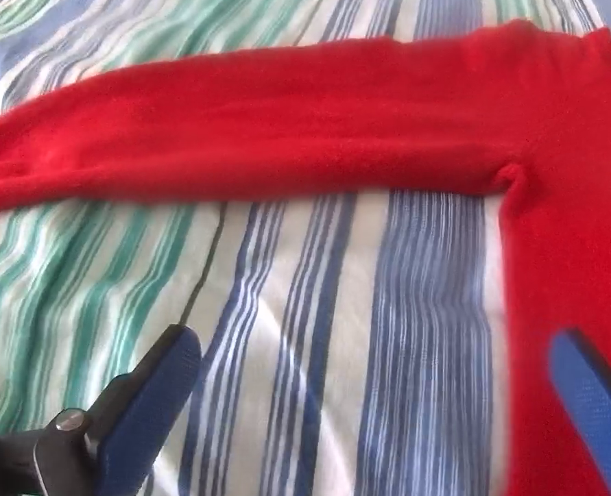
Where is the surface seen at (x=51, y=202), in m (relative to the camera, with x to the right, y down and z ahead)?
(-0.117, -0.017, 0.168)

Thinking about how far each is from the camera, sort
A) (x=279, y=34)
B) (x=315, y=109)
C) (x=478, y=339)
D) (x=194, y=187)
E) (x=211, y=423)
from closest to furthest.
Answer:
(x=211, y=423)
(x=478, y=339)
(x=194, y=187)
(x=315, y=109)
(x=279, y=34)

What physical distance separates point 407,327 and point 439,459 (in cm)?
5.1

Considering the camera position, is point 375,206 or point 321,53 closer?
point 375,206

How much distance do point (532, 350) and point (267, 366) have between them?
10.2cm

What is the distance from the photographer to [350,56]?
0.223 metres

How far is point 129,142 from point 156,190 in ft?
0.108

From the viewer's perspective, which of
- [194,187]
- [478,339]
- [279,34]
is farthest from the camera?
[279,34]

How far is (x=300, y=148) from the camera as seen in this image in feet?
0.600

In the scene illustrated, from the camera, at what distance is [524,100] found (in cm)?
22.3

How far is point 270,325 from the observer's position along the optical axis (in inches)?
5.94

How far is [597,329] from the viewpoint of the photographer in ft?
0.491

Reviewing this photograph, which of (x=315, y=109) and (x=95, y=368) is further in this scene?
(x=315, y=109)

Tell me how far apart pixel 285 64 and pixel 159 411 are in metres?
0.189

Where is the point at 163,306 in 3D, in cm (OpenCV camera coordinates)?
(-5.3, 2.2, 15.1)

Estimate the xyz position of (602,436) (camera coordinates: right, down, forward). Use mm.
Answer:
(61, 43, 68)

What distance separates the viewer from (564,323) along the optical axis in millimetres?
152

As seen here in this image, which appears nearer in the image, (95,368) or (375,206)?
(95,368)

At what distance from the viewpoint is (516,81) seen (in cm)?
22.9

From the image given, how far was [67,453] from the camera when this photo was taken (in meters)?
0.061

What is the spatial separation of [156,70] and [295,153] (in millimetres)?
98

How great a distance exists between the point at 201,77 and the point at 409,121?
112 mm

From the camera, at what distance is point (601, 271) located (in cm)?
16.4
